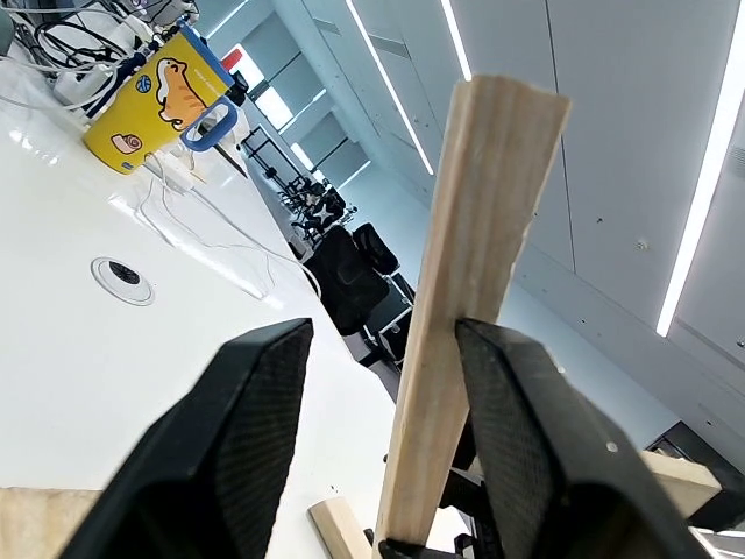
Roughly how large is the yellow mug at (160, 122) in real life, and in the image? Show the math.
True size ≈ 20.3 cm
Opposite edges: (114, 169), (219, 64)
Apparent size = √((219 − 114)² + (169 − 64)²) = 148 px
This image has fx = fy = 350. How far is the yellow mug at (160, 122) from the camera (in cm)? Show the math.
Depth = focal length × true size / apparent size = 350 × 20.3 / 148 = 48.0 cm
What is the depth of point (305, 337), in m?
0.094
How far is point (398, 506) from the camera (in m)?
0.144
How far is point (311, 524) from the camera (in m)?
0.319
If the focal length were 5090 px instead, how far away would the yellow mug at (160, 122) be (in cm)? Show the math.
Depth = focal length × true size / apparent size = 5090 × 20.3 / 148 = 698.2 cm
